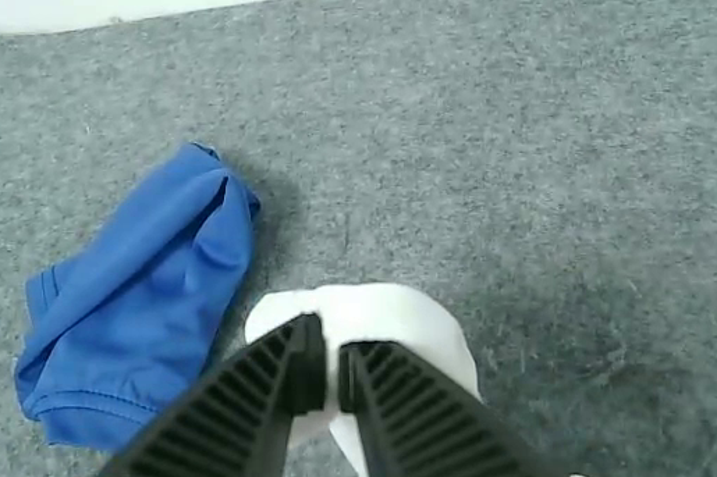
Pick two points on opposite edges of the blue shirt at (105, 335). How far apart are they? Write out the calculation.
Actual size ≈ 16.5 cm
Edges: (22, 412), (257, 196)
Apparent size = √((257 − 22)² + (412 − 196)²) = 319 px
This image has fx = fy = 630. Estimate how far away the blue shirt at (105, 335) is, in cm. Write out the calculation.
Distance from the camera = focal length × actual size ÷ apparent size = 630 × 16.5 ÷ 319 = 32.6 cm
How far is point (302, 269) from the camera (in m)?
0.36
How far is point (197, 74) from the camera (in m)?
0.46
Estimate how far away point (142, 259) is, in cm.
32.7
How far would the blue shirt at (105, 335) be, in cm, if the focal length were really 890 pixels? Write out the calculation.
Distance from the camera = focal length × actual size ÷ apparent size = 890 × 16.5 ÷ 319 = 46.0 cm
